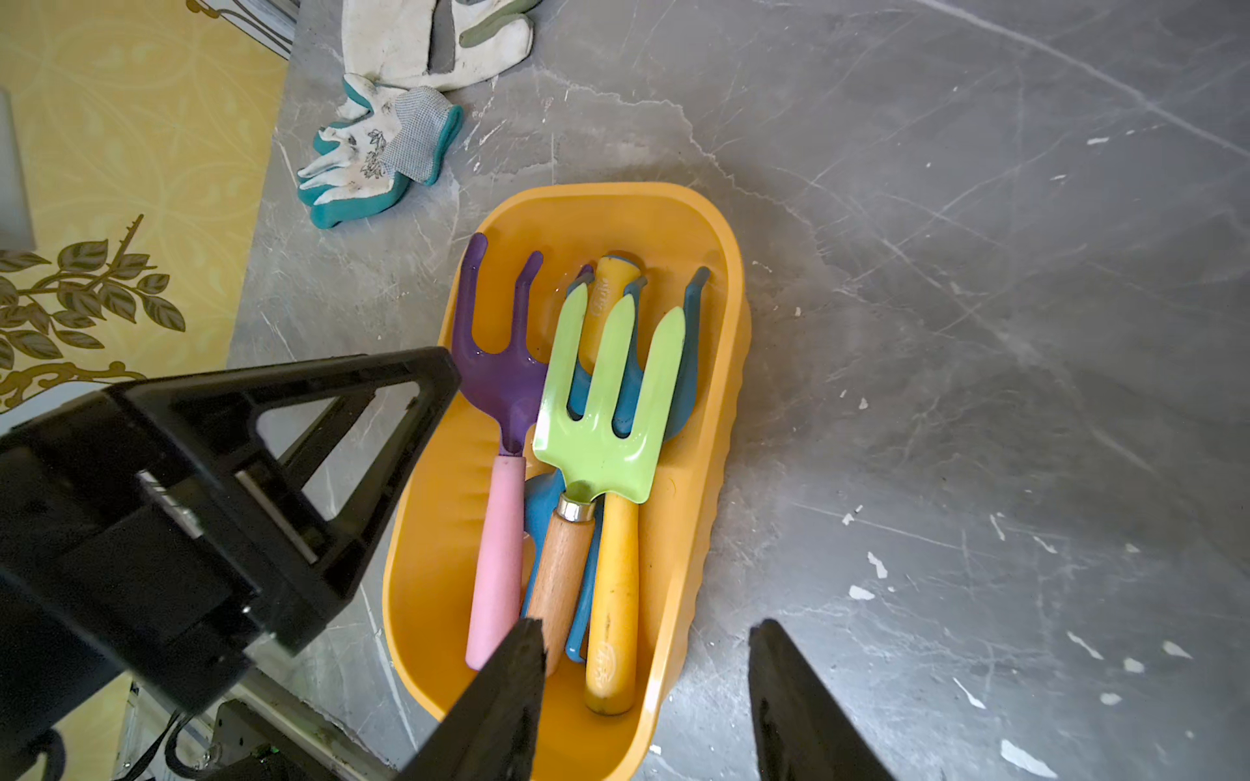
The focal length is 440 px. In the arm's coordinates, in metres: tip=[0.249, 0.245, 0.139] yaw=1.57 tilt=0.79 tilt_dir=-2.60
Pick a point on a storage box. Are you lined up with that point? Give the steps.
Storage box: at (432, 540)
Spot straight below the gripper: (768, 556)
Gap right in the image ~ -0.173 m
Gap up in the image ~ 0.001 m
Image right, in the arm's axes = (cos(yaw), sin(yaw)) = (cos(1.57), sin(1.57)) = (0.001, 1.000)
Image up, in the arm's axes = (-sin(yaw), cos(yaw)) = (-1.000, 0.001)
Move = gap right * image right + gap up * image up = -0.173 * (0.001, 1.000) + 0.001 * (-1.000, 0.001) = (-0.001, -0.173) m
New position = tip + move = (0.249, 0.245) + (-0.001, -0.173) = (0.248, 0.072) m
Length of the move = sqrt((-0.001)**2 + (-0.173)**2) = 0.173 m
Lined up (within 0.02 m)? 0.173 >= 0.02, so no
